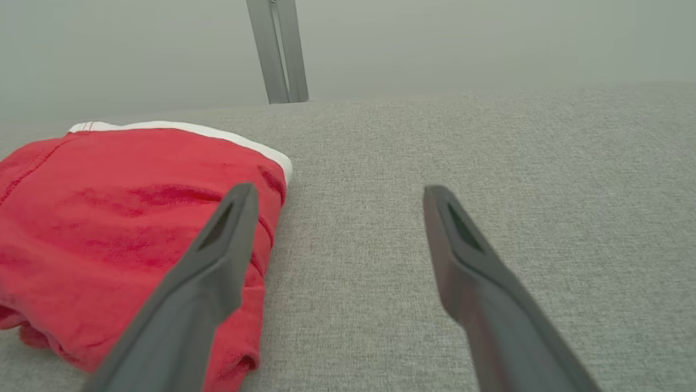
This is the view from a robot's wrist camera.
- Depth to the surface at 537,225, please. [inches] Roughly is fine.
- 10 inches
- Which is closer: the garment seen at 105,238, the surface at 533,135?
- the garment seen at 105,238
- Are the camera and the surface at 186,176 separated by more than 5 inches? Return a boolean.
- true
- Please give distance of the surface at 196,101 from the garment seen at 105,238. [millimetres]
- 618 millimetres
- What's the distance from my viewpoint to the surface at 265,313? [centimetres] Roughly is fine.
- 22 centimetres
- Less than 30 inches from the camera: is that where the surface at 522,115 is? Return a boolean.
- true
